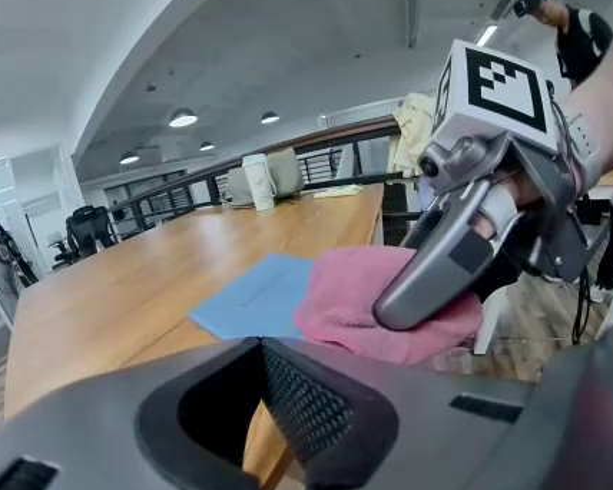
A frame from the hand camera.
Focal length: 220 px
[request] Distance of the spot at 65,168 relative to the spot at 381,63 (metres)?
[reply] 7.03 m
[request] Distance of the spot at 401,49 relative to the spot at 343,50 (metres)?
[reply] 1.52 m
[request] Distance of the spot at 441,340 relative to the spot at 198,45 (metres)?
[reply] 4.36 m
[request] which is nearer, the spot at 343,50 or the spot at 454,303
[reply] The spot at 454,303
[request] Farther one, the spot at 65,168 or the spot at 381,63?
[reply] The spot at 381,63
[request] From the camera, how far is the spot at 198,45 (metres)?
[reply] 2.39 m
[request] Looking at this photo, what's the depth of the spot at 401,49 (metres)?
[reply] 3.96 m
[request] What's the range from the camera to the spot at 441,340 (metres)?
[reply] 0.13 m
